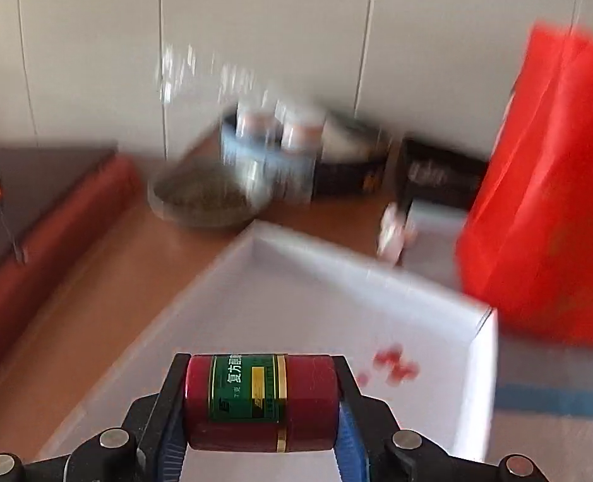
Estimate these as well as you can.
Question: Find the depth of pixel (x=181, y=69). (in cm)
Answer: Roughly 60.2 cm from the viewpoint.

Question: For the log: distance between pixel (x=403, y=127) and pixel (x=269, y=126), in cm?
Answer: That's roughly 31.6 cm.

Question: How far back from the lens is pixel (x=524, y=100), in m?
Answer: Depth: 0.319 m.

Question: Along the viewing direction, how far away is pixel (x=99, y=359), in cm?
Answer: Approximately 28.1 cm.

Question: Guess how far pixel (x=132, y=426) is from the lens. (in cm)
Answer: Around 7.5 cm.

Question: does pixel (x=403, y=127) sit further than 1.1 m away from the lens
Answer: no

